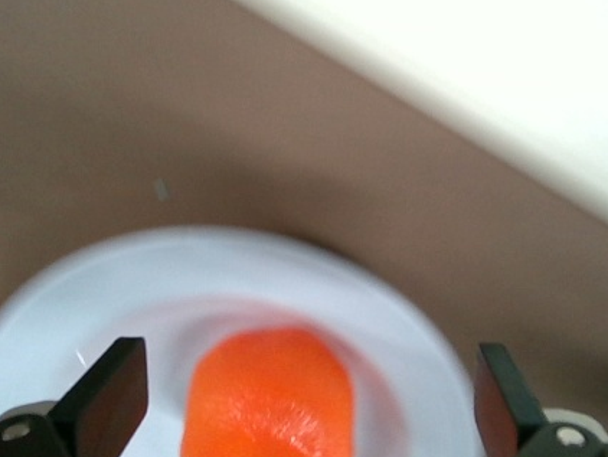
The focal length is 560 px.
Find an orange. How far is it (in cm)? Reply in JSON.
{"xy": [267, 436], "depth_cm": 19.6}
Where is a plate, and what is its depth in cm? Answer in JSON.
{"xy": [180, 289], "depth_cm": 23.7}
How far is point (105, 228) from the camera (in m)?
0.245
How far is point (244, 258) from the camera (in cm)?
23.3
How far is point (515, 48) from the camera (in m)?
0.218
